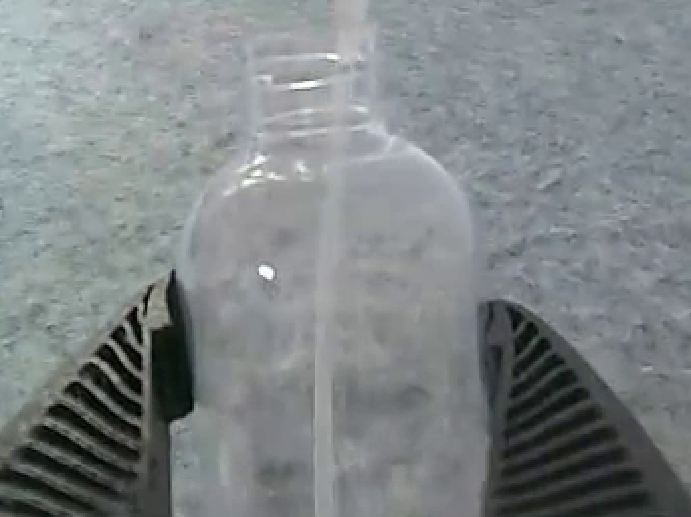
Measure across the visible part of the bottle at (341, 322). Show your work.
Actual size ≈ 4.0 cm
Endpoints: (193, 333), (477, 313)
Size in the image = sqrt((477 - 193)^2 + (333 - 313)^2) = 285 px
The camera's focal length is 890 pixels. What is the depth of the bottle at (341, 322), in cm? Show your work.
Depth = focal length * actual size / size in the image = 890 * 4.0 / 285 = 12.5 cm
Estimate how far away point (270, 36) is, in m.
0.418
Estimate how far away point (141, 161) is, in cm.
35.4
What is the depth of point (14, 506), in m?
0.084
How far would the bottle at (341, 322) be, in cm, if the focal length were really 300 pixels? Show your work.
Depth = focal length * actual size / size in the image = 300 * 4.0 / 285 = 4.2 cm
